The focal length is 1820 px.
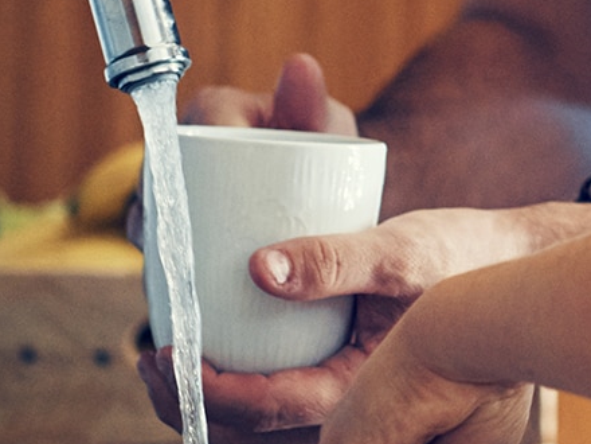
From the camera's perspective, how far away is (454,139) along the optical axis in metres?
1.09

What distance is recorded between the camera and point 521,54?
118 cm

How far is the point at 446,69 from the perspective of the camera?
3.72 feet

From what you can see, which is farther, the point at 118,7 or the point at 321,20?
the point at 321,20

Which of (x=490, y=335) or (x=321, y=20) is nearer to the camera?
(x=490, y=335)

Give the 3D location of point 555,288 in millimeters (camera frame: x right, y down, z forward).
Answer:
(69, 18, 479)

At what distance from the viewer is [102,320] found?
130cm

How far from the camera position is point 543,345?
1.59 feet

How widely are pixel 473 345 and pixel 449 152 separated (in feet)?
1.88

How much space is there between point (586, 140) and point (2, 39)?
83 cm

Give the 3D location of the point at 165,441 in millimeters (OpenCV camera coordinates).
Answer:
(-88, 154, 1319)

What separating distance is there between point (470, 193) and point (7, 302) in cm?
38

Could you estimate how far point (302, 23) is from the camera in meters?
1.89

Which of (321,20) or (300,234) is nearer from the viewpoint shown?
(300,234)

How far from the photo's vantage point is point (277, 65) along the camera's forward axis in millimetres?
1874

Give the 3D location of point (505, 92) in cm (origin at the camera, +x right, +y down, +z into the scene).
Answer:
(13, -8, 114)

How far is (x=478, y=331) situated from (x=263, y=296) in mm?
187

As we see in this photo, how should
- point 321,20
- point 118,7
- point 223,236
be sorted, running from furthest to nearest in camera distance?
point 321,20
point 223,236
point 118,7

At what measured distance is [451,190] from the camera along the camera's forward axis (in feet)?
3.51

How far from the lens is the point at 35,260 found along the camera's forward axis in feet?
4.43

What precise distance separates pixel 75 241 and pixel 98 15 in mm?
1012

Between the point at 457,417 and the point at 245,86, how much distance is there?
1355 millimetres

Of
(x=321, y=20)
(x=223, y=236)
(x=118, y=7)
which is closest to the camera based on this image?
(x=118, y=7)
